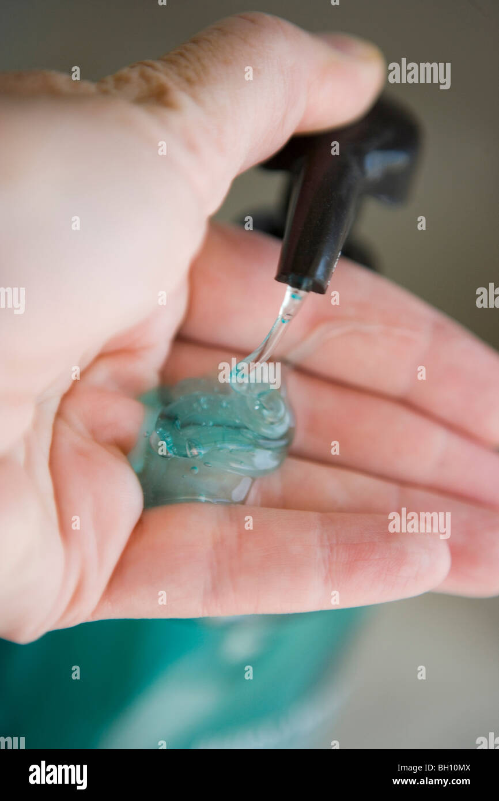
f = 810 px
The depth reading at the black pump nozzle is 14.7 centimeters.
